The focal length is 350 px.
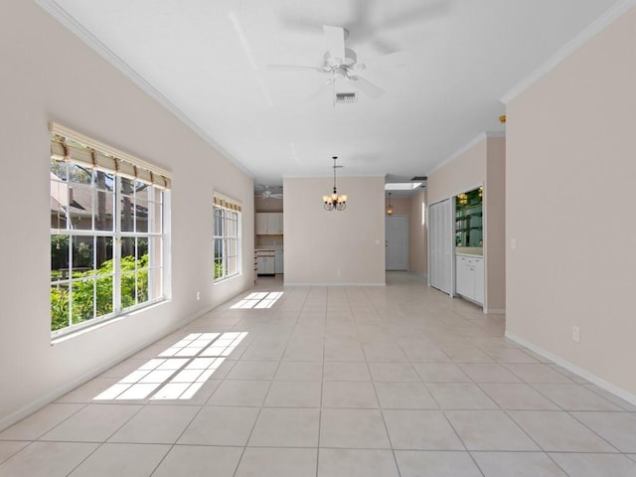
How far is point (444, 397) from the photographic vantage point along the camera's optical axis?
2.57 meters

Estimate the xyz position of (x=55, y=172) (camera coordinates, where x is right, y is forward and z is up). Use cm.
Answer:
(-202, 269, 51)

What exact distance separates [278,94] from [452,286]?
16.6ft

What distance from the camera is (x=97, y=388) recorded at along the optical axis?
2.74 m

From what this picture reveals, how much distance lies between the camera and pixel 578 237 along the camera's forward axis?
294 cm

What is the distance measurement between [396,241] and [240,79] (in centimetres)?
991

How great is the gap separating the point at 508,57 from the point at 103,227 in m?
4.04

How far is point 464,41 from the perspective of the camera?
2951 mm

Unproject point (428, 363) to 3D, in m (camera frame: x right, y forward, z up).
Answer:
(1.03, 3.27, -1.16)

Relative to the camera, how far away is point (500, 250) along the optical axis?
5.43 meters

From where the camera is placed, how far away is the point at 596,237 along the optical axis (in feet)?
9.01

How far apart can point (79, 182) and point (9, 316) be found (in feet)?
4.10

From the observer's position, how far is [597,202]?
274 centimetres

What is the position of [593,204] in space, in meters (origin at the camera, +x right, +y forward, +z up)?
(2.18, 2.78, 0.27)

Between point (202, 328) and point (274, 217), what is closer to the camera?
point (202, 328)

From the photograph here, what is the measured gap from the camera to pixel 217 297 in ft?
20.0

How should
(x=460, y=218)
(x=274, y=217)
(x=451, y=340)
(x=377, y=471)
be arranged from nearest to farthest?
(x=377, y=471) < (x=451, y=340) < (x=460, y=218) < (x=274, y=217)

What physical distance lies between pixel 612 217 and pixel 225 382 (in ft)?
10.6

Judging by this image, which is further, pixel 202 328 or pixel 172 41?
pixel 202 328

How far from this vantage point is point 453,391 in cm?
267

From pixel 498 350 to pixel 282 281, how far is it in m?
6.95

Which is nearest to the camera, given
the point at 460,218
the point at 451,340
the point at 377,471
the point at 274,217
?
the point at 377,471

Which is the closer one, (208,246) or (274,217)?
(208,246)
